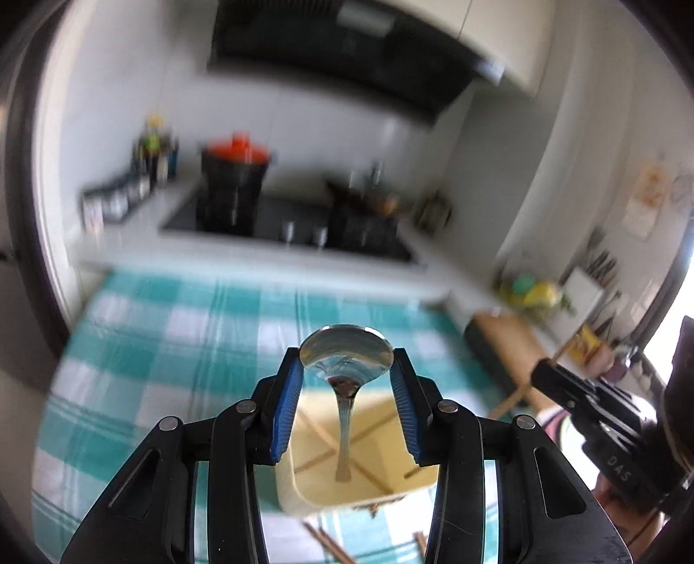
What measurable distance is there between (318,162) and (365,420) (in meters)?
0.96

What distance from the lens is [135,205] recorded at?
57.5 cm

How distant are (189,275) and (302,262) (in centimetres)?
25.9

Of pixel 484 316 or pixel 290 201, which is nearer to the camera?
pixel 484 316

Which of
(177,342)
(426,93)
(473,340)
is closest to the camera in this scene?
(177,342)

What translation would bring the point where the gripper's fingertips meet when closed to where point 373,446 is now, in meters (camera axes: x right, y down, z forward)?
(0.037, 0.167, 0.167)

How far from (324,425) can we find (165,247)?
494 millimetres

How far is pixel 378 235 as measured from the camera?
842 mm

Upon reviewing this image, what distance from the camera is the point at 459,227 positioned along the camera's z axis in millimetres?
1011

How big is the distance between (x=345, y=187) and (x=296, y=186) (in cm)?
38.3

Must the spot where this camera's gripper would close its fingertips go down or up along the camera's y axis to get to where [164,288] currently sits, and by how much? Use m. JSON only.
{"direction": "up", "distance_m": 0.032}

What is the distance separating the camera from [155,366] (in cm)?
33.2

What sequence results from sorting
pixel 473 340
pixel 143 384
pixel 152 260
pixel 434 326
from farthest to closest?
1. pixel 434 326
2. pixel 473 340
3. pixel 152 260
4. pixel 143 384

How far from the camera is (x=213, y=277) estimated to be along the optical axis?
529 mm

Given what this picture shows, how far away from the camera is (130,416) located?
25.2 cm

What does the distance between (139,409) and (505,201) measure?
43.59 inches

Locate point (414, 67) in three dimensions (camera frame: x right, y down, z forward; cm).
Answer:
(23.4, -74.4, 65.6)

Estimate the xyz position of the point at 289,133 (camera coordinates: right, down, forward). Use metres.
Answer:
(-0.212, -0.585, 0.889)

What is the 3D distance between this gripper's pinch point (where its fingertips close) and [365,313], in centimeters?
49.3

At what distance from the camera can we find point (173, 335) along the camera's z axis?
0.39 metres

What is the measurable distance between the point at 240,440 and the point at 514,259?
97.7cm

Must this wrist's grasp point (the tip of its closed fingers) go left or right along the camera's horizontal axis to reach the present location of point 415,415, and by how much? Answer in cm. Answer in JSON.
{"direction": "right", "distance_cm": 2.3}

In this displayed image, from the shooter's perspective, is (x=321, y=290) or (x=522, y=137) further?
(x=522, y=137)

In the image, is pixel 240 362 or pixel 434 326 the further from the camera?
pixel 434 326

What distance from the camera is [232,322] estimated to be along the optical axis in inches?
18.49

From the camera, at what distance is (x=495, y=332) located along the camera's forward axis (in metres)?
0.58

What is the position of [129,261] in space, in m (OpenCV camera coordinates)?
(-0.475, -0.056, 0.449)
